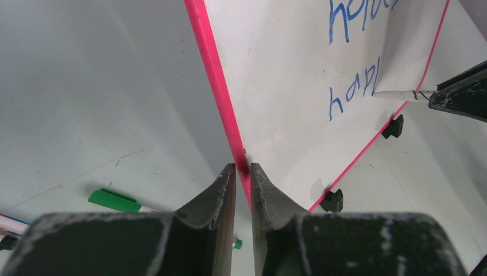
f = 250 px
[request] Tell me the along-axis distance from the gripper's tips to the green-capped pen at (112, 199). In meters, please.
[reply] 0.022
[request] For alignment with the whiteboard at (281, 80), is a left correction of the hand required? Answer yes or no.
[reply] No.
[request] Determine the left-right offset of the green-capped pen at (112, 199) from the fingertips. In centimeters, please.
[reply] 12.2 to the left
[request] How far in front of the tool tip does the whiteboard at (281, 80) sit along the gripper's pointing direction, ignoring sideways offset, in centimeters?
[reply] 3.4
